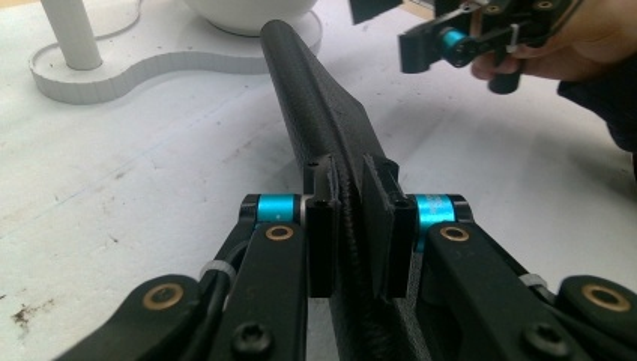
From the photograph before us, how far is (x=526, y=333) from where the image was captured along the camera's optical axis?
0.144ft

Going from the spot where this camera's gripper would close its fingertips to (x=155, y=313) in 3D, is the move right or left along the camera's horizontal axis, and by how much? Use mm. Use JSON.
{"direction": "left", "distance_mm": 35}

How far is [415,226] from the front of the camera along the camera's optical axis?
7.4 centimetres

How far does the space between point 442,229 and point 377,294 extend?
0.024 m

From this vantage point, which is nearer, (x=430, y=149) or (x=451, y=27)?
(x=451, y=27)

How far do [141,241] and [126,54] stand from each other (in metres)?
0.149

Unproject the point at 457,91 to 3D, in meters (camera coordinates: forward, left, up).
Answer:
(0.321, -0.137, 0.088)

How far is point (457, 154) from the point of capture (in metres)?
0.252

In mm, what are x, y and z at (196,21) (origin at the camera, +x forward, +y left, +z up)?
(281, 106, 137)

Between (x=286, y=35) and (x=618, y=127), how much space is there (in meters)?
0.243

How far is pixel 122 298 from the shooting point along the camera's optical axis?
138mm

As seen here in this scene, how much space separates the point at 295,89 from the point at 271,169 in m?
0.070

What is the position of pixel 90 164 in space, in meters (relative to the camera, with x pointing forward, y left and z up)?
(0.179, 0.126, 0.009)

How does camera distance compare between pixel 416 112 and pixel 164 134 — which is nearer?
pixel 164 134

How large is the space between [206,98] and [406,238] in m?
0.204

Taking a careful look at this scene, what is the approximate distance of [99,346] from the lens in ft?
0.148

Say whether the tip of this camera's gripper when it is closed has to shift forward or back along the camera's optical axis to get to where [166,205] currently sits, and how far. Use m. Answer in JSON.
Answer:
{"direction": "forward", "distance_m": 0.058}

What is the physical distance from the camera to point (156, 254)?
153 millimetres

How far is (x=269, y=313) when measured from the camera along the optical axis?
1.95 inches

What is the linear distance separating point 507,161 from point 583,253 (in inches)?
3.24

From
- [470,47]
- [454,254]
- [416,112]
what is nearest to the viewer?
[454,254]

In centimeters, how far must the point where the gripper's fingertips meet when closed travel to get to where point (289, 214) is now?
3.7

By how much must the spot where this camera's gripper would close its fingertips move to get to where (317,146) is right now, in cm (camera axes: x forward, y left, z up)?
(0.3, 1.0, 2.0)

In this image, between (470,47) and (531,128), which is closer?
(470,47)

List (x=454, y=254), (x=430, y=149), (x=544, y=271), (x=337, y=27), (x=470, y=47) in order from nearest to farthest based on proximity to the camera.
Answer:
(x=454, y=254)
(x=470, y=47)
(x=544, y=271)
(x=430, y=149)
(x=337, y=27)

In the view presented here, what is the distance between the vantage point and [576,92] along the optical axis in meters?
0.241

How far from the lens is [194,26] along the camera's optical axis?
0.903 feet
